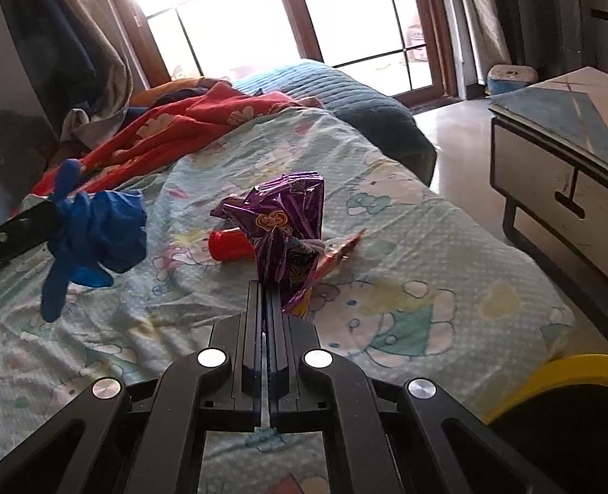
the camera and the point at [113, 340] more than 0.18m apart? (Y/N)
Y.

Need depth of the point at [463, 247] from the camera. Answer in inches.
10.2in.

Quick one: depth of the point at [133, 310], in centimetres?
28.8cm.

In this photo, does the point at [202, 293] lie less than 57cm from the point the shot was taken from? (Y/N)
Y.

